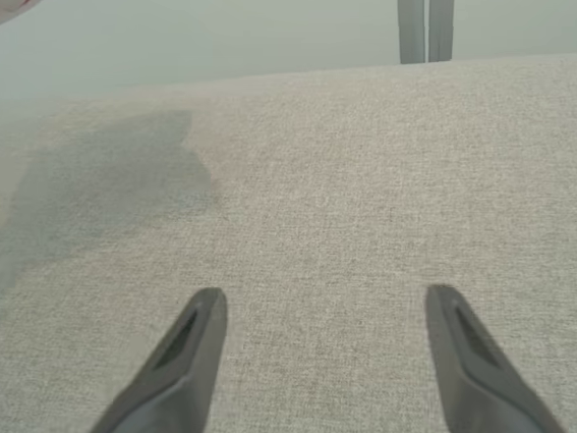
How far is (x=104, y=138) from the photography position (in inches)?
16.62

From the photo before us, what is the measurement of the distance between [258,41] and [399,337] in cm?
65.1

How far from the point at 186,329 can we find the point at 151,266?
0.643 feet

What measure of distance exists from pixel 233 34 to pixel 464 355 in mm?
763

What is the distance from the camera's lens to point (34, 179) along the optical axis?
1.273 feet

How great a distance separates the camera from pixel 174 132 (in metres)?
0.40

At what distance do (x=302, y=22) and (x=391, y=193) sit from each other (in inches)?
20.88

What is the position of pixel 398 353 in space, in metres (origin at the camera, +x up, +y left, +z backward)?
(-0.059, -0.047, -0.210)

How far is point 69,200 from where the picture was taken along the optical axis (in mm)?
353

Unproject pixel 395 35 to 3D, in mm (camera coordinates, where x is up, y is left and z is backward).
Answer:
(256, -152, -731)

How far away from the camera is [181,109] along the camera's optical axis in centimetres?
44.2

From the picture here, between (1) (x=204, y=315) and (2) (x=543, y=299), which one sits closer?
(1) (x=204, y=315)

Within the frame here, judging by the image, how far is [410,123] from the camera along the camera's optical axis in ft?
1.15

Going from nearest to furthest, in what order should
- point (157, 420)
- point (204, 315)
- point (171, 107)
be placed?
point (157, 420) → point (204, 315) → point (171, 107)

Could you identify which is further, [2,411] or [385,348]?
[2,411]

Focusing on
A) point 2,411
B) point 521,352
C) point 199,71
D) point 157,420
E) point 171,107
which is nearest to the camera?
point 157,420

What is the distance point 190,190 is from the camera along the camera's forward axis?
1.093 ft

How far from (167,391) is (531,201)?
0.790 feet

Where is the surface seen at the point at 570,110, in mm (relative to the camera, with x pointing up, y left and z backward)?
(69, -185, -328)

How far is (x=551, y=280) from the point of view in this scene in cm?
22.2

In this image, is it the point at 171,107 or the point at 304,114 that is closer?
the point at 304,114

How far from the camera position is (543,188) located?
0.27 metres

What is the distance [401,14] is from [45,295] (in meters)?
0.61
